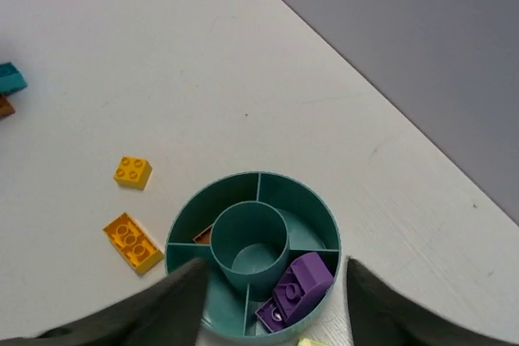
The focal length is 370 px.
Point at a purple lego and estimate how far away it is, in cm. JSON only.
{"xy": [306, 279], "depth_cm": 29.7}
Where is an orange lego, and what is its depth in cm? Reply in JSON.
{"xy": [142, 254], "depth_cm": 39.1}
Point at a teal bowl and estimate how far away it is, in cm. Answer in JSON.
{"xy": [278, 221], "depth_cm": 31.0}
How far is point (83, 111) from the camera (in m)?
0.501
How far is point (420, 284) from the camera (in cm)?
39.4
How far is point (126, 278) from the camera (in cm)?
40.2
